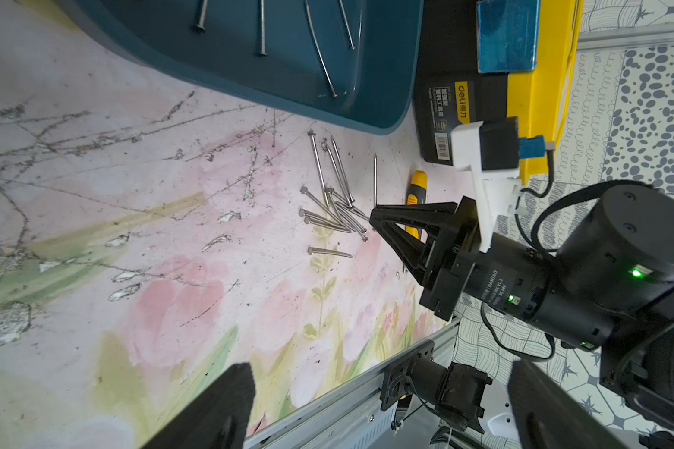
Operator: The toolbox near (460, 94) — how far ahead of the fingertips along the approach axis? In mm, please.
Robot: 325 mm
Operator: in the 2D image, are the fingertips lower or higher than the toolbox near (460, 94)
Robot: lower
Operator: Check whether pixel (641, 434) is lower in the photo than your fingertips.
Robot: yes
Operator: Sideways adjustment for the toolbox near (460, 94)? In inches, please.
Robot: 3.9 in to the right
